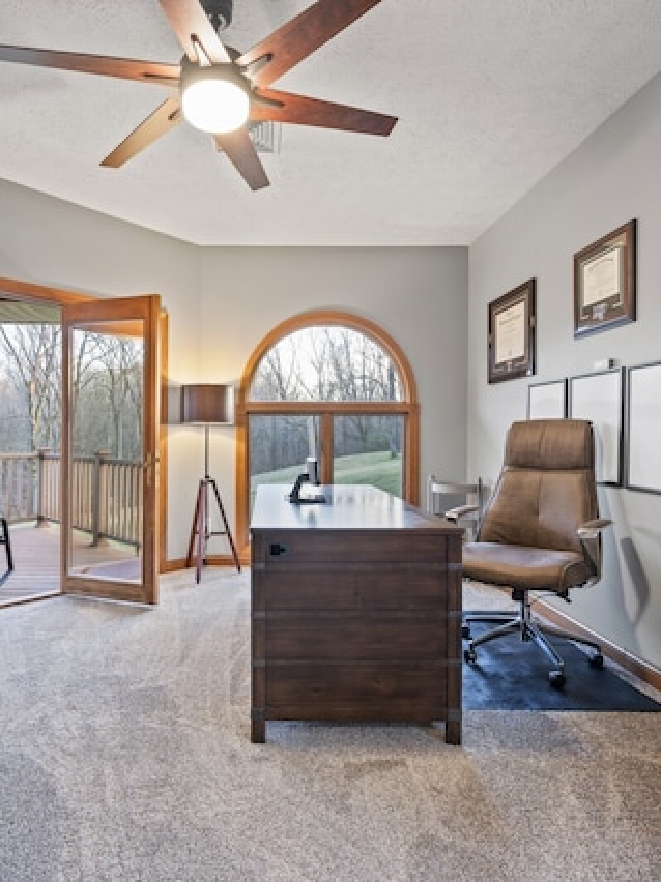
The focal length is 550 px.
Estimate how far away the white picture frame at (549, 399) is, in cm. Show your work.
Opposite edges: (547, 381), (546, 419)
Real span ≈ 24.3 cm
Span in the image = √((547 − 546)² + (419 − 381)²) = 38 px
Distance = focal length × real span ÷ span in the image = 550 × 24.3 ÷ 38 = 351.7 cm
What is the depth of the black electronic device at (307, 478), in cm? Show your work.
Opposite edges: (308, 456), (308, 504)
Real span ≈ 24.2 cm
Span in the image = 504 − 456 = 48 px
Distance = focal length × real span ÷ span in the image = 550 × 24.2 ÷ 48 = 277.3 cm
